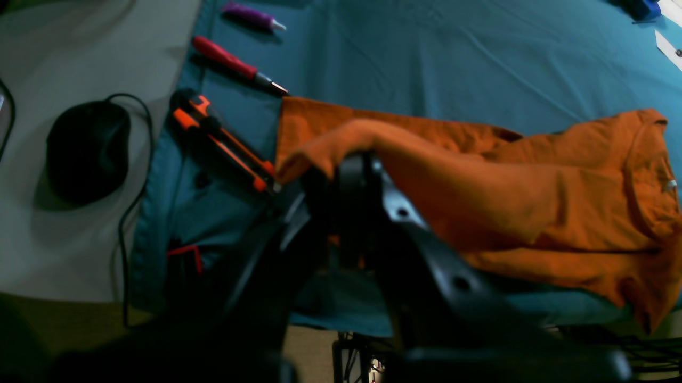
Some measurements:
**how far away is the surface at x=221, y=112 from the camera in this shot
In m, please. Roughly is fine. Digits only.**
0.33

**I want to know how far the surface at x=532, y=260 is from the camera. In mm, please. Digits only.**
305

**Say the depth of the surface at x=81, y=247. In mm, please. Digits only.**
263

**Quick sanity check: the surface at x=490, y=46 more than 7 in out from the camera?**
Yes

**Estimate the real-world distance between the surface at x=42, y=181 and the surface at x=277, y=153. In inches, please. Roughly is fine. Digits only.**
9

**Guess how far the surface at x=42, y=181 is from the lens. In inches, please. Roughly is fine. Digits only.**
11

